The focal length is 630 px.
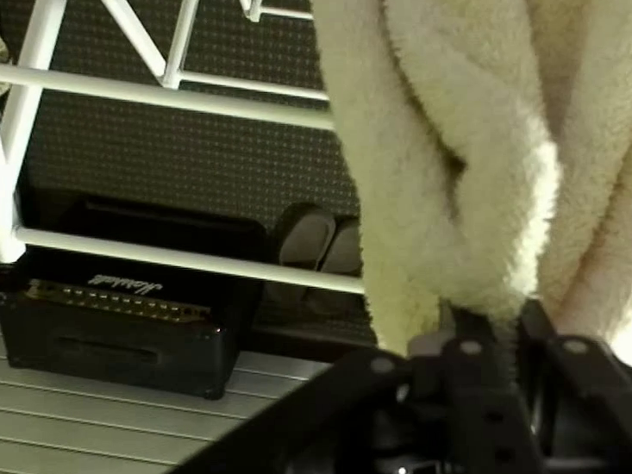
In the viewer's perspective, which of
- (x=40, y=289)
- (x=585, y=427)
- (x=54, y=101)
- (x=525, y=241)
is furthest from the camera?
(x=54, y=101)

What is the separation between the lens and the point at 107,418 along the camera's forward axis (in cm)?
142.2

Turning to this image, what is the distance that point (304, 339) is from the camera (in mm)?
1678

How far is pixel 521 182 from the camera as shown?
0.142m

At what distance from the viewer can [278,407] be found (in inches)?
4.22

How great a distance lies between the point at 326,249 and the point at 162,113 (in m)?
0.489

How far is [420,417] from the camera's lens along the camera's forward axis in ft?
0.387

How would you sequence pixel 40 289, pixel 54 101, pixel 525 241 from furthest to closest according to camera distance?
pixel 54 101, pixel 40 289, pixel 525 241

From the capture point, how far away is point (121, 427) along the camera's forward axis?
4.589ft

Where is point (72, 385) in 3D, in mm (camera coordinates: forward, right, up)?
(1499, -554, -343)

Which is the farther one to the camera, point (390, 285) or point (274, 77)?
point (274, 77)

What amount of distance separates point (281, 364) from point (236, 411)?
7.37 inches

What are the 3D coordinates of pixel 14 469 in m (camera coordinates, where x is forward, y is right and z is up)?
(1.320, -0.604, -0.470)

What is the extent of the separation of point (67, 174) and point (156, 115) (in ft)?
0.983

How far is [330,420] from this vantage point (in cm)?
10.3

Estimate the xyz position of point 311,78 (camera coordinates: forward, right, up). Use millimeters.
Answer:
(1380, -7, 340)

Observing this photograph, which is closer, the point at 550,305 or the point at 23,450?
the point at 550,305

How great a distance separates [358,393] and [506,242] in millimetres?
57

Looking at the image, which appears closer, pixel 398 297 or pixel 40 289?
pixel 398 297

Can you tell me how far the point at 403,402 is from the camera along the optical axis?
118 mm

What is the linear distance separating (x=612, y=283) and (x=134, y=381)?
135.4cm

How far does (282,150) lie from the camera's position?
4.886 feet

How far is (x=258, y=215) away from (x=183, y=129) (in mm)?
267
